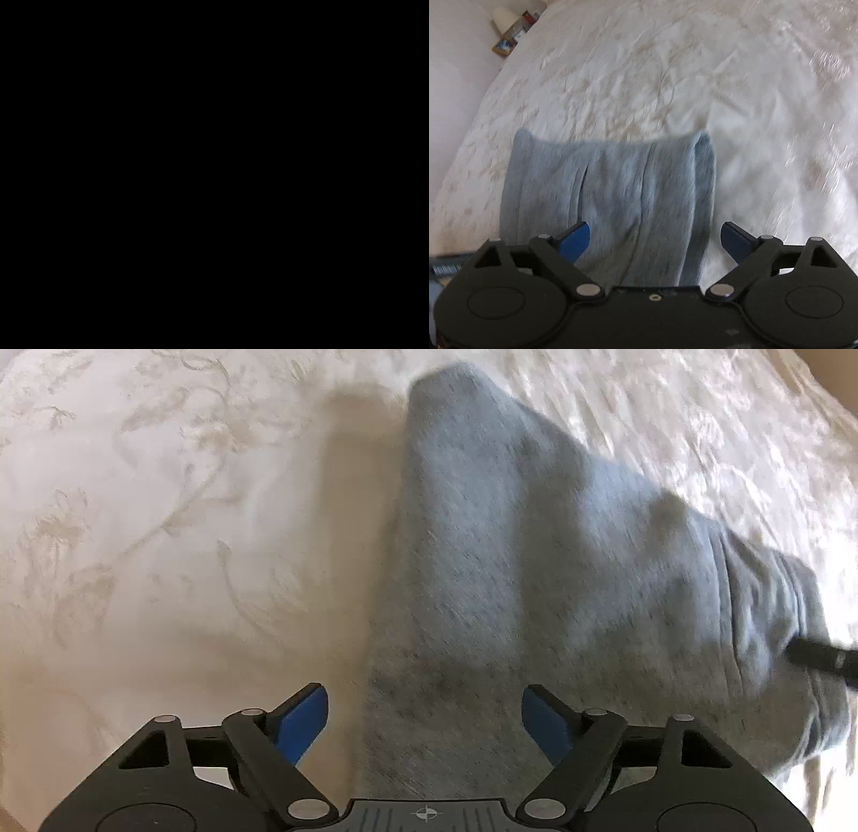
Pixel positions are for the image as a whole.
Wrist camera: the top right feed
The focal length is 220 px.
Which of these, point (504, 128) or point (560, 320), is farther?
point (504, 128)

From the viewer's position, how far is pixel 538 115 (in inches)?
13.72

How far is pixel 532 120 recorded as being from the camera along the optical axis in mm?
353

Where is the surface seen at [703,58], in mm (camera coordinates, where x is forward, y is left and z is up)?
(229, -69, 134)

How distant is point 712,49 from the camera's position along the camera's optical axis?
0.752ft

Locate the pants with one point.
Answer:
[613, 183]

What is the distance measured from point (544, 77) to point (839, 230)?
0.540m

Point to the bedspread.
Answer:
(741,76)

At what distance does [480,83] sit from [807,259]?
189.5 cm

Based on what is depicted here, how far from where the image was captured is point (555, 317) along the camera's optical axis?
44 mm

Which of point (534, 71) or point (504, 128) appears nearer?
point (504, 128)

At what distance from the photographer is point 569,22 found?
1.970 feet

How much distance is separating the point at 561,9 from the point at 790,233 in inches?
46.86

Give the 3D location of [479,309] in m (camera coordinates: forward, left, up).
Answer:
(0.040, 0.044, -0.036)

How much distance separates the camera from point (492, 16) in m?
1.171

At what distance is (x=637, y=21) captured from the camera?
327 millimetres

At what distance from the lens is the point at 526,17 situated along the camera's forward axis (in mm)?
1293

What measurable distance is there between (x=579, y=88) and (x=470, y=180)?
36.4cm

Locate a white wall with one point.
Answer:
(445,76)

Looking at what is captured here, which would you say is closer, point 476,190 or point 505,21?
point 476,190
